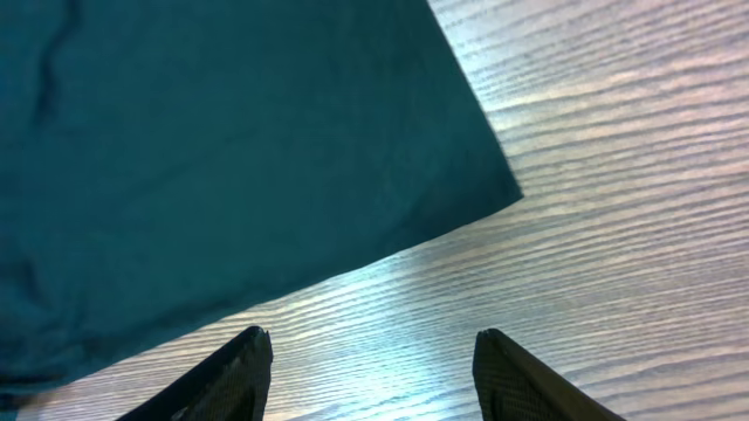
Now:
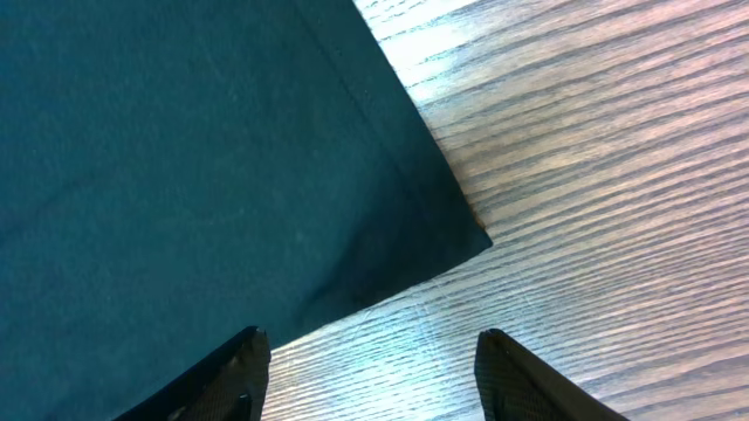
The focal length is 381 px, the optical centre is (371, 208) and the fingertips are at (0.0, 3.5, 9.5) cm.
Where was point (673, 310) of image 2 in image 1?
[632, 323]
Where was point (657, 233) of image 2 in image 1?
[622, 266]
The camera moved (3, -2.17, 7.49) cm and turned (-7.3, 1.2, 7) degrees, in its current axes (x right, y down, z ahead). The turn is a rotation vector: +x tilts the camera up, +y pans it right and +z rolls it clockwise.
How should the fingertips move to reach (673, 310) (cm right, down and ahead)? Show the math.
Match in image 1: (632, 323)
Lens distortion: small
Without the rotation = (632, 323) rotated by (7.3, -1.2, -7) degrees = (623, 240)
Parallax in y = 240 - 310 = -70 px
Pixels from centre = 240 - 208 = 32 px
Depth = (focal length * move down - pixels from centre * move ahead) / parallax = (381 * (-2.17) - 32 * 7.49) / (-70) = (-826.77 - 239.68) / (-70) = -1066.45 / (-70) = 15.2 cm
Right of the camera: about 12.2 cm
Down from the camera: about 4.1 cm
Offset = (right, down, depth) - fingertips = (12.2, 4.1, 15.2) - (0.0, 3.5, 9.5) = (12.2, 0.6, 5.7) cm
Is that point where the fingertips would close? no
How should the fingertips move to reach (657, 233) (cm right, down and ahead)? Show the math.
Match in image 1: (622, 266)
Lens distortion: small
Without the rotation = (622, 266) rotated by (7.3, -1.2, -7) degrees = (611, 187)
Parallax in x = 611 - 657 = -46 px
Pixels from centre = 611 - 371 = 240 px
Depth = (focal length * move right - pixels from centre * move ahead) / parallax = (381 * 3 - 240 * 7.49) / (-46) = (1143 - 1797.6) / (-46) = -654.6 / (-46) = 14.2 cm
Right of the camera: about 10.8 cm
Down from the camera: about 0.9 cm
Offset = (right, down, depth) - fingertips = (10.8, 0.9, 14.2) - (0.0, 3.5, 9.5) = (10.8, -2.6, 4.7) cm
Is that point where the fingertips would close? no
